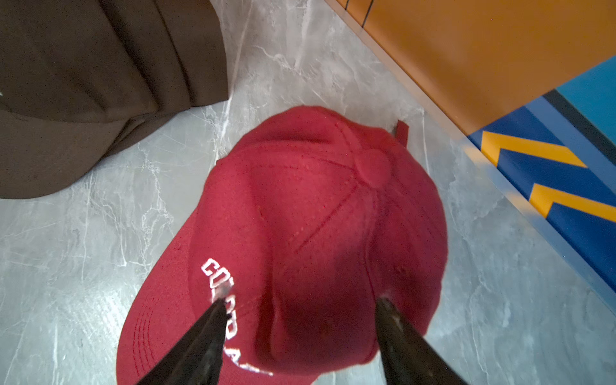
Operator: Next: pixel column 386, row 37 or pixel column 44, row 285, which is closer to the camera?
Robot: pixel column 44, row 285
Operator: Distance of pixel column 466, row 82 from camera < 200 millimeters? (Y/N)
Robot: N
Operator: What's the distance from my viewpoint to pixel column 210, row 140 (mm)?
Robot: 235 millimeters
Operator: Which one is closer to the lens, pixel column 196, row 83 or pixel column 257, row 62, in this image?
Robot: pixel column 196, row 83
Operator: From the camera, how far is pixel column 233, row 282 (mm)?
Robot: 122 millimeters
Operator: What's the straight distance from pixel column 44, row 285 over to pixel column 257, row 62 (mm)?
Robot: 292 millimeters
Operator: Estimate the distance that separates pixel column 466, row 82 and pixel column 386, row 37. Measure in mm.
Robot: 115 millimeters
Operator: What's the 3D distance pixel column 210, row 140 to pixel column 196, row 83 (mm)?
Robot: 53 millimeters
